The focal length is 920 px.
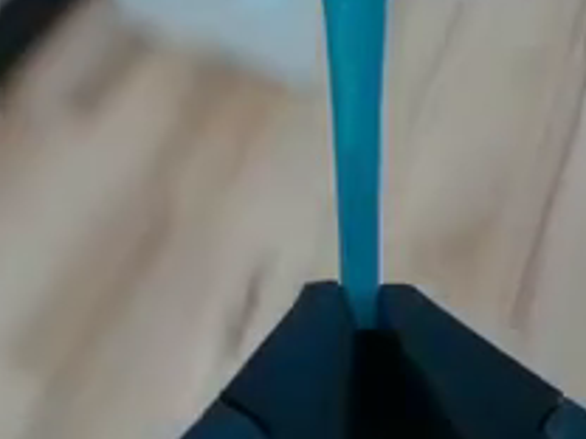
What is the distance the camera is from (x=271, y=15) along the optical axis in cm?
39.3

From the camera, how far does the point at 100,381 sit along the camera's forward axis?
1.081 feet

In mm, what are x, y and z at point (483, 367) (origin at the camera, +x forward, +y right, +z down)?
(83, 17, 13)

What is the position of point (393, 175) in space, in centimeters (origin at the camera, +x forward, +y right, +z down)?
(39.7, 4.3, -1.9)

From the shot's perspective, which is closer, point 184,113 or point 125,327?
point 125,327

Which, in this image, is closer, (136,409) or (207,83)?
(136,409)

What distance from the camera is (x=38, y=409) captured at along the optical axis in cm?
32.1

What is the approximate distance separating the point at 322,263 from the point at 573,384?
105 mm

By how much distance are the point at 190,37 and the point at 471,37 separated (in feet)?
0.459

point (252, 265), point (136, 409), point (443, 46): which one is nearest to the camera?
point (136, 409)

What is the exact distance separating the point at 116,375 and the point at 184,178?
0.093 meters

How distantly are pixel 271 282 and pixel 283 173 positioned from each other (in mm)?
55

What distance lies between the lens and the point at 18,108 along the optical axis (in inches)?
15.68

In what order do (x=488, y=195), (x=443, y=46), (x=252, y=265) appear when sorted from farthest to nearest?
(x=443, y=46), (x=488, y=195), (x=252, y=265)

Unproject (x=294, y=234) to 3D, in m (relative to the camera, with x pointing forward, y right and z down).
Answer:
(0.374, 0.000, 0.006)

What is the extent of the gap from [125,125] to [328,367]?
331 mm

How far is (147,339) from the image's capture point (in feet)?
1.118

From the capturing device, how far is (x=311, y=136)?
15.95 inches

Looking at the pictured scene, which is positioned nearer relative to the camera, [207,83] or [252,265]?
[252,265]

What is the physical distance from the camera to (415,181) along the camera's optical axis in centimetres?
39.6

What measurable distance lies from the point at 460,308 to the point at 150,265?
0.122m

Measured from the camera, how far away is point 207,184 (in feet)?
1.262

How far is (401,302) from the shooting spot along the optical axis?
10.1 cm
